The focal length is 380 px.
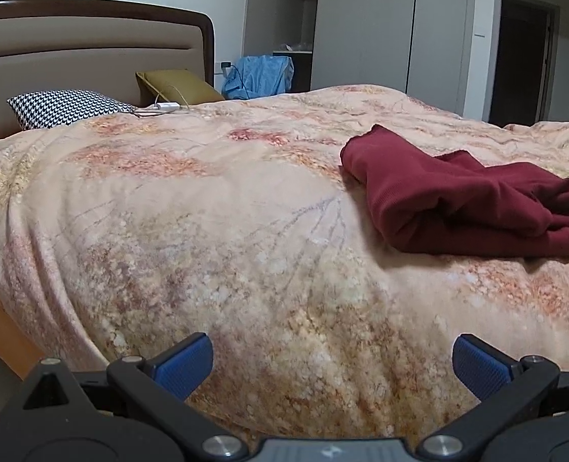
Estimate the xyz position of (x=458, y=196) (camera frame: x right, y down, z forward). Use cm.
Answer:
(13.8, -2.9, 27.8)

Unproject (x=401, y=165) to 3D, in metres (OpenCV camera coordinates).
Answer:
(0.105, -0.061, 0.329)

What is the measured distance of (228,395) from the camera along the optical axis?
0.810ft

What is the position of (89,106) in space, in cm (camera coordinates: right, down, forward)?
(-66.4, -41.6, 109.1)

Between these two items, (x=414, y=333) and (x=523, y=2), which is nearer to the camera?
(x=414, y=333)

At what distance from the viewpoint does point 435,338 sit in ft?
0.727

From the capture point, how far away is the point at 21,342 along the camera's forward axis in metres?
0.349

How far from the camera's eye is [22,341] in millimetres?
347

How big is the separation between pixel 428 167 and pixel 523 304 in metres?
0.152

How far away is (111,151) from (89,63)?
1.265 metres

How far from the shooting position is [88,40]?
4.541 ft

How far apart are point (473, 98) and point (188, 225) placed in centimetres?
300.5

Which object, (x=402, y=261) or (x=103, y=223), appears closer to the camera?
(x=402, y=261)

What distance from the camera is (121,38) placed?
1554 mm

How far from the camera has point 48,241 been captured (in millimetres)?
356

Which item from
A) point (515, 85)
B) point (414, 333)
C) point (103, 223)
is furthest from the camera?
point (515, 85)

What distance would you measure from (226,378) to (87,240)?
0.205 m

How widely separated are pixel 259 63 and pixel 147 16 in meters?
1.214

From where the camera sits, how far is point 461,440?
0.058 m

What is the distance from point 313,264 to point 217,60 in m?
2.763

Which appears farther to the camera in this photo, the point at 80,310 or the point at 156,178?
the point at 156,178

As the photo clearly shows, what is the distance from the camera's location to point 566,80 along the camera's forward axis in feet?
10.083

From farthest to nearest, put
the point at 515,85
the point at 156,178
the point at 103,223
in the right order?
the point at 515,85, the point at 156,178, the point at 103,223
